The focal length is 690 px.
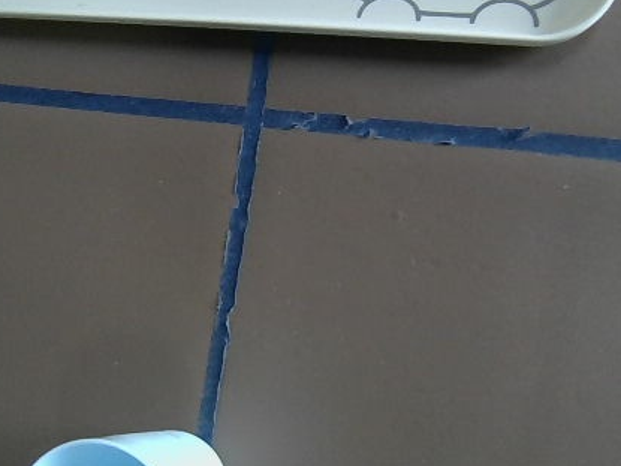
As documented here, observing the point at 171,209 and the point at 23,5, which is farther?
the point at 23,5

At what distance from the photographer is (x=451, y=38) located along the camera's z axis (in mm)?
332

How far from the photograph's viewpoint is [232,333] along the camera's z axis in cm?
34.8

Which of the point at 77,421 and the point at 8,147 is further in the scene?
the point at 8,147

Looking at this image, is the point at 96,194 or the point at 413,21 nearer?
the point at 413,21

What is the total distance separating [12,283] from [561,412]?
291 millimetres

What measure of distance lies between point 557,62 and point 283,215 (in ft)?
0.481

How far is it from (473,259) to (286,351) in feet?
0.330

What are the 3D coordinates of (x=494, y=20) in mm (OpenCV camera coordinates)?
(87, -100, 336)

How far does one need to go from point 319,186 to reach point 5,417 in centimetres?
21.3

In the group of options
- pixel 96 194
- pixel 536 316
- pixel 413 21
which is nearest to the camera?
pixel 536 316

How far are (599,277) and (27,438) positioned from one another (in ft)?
0.990

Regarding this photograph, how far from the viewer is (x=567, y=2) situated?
12.98 inches

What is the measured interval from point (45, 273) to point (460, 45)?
0.245m

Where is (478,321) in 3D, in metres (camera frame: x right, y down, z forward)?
(0.078, 0.041, 0.323)

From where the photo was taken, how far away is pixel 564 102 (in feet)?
1.071

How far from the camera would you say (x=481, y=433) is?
318mm

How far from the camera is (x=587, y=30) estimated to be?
0.328 m

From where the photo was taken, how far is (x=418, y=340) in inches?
12.92

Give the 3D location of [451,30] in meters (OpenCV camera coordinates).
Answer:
(0.065, -0.094, 0.332)

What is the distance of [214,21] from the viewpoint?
355mm

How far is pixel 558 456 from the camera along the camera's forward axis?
12.19 inches

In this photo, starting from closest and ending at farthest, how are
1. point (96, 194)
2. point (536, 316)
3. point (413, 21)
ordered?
point (536, 316) < point (413, 21) < point (96, 194)
